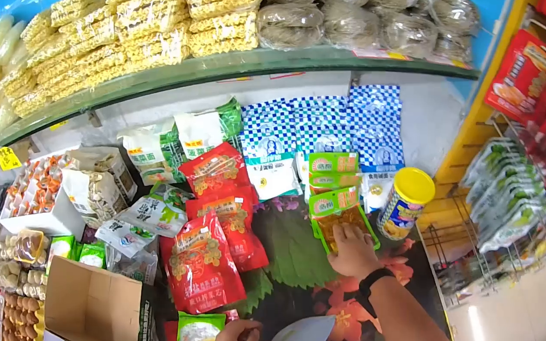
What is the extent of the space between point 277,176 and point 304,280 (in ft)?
0.993

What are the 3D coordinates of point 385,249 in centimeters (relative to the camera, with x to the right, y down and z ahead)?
(29.9, 21.1, 64.8)

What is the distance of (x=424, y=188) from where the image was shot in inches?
21.04

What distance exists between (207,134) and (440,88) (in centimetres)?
62.4

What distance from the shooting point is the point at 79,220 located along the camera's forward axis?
0.703 m

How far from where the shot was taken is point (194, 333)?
50.7cm

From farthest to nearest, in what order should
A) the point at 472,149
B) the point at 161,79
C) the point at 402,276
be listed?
the point at 402,276 → the point at 472,149 → the point at 161,79

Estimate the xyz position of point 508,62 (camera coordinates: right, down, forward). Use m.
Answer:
(0.384, -0.199, 0.290)

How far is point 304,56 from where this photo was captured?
37.8cm

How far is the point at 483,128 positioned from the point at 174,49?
0.617m

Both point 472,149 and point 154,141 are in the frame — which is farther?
point 154,141

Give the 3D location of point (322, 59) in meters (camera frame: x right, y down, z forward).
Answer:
(0.070, -0.168, 0.373)

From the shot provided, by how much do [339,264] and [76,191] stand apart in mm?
755

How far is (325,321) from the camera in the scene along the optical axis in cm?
53.8

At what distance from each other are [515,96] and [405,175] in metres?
0.307

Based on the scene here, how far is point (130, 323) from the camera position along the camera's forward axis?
48.8 cm

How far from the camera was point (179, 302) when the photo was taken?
0.566 meters

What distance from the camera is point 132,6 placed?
297mm

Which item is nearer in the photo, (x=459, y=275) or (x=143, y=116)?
(x=459, y=275)

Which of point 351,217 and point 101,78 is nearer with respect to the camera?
point 101,78

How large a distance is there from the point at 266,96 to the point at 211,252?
0.462m

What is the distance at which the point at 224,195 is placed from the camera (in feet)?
2.445

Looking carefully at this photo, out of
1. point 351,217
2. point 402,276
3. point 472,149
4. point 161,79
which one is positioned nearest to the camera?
point 161,79
